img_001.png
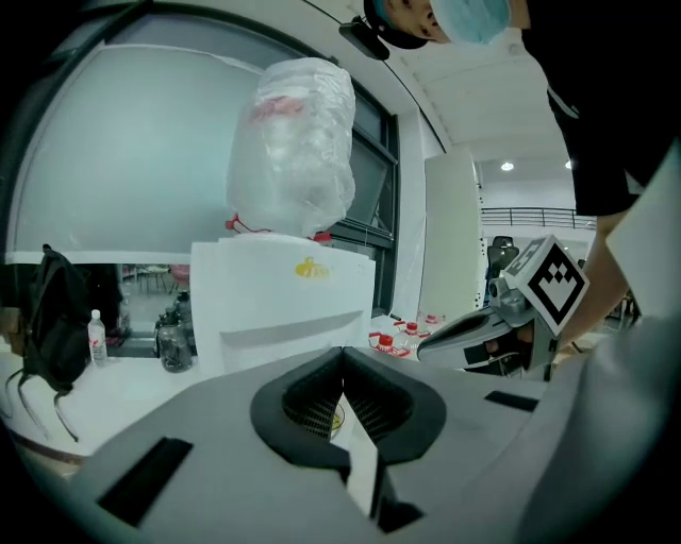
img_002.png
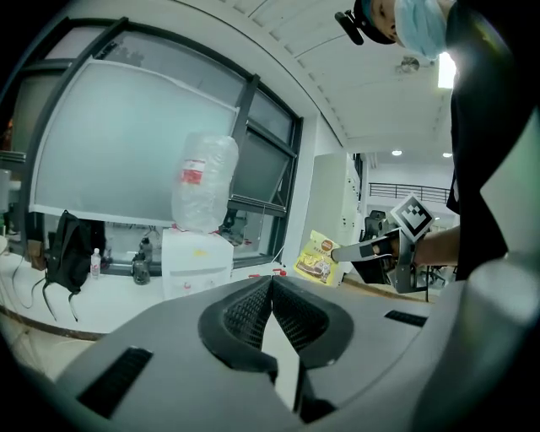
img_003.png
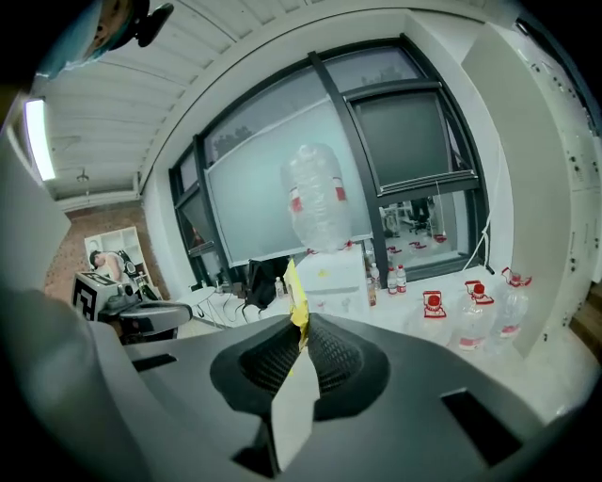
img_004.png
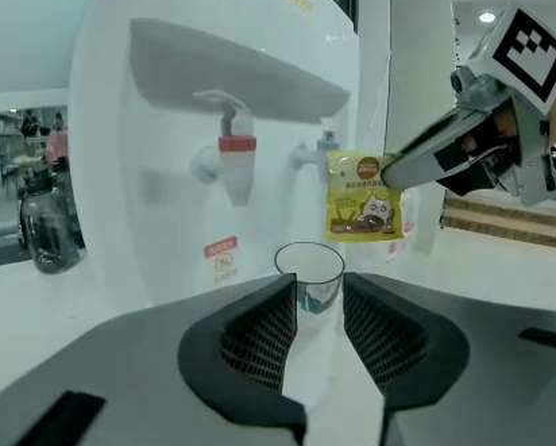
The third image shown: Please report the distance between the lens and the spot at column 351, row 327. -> about 79 millimetres
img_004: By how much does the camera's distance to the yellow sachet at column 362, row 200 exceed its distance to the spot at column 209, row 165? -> about 29 millimetres
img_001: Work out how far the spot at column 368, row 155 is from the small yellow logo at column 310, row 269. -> about 1549 millimetres
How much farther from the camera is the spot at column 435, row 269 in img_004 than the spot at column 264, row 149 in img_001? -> 868 millimetres
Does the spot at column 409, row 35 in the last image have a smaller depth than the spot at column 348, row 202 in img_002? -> yes
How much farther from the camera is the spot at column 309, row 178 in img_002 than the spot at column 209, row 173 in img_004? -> 1441 millimetres
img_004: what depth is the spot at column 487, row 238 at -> about 1239 millimetres
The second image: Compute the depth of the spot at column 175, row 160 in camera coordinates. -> about 860 millimetres
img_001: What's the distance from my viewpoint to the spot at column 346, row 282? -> about 280 millimetres
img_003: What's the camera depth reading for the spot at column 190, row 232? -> about 1909 millimetres
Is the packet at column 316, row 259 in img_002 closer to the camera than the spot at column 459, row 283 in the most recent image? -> yes
